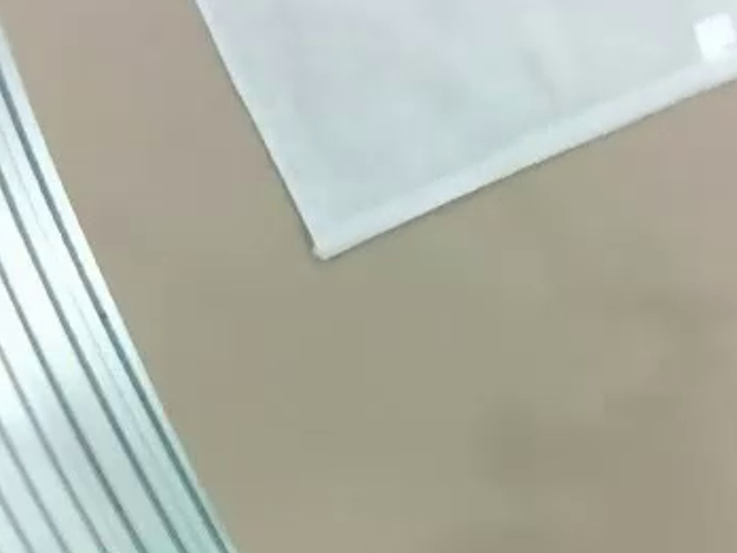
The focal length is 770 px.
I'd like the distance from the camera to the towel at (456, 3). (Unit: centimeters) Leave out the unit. 45.1
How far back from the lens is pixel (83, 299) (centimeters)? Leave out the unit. 56.9
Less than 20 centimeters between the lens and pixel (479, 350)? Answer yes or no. no
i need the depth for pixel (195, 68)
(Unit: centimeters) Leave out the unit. 44.0
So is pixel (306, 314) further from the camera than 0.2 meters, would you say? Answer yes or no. yes
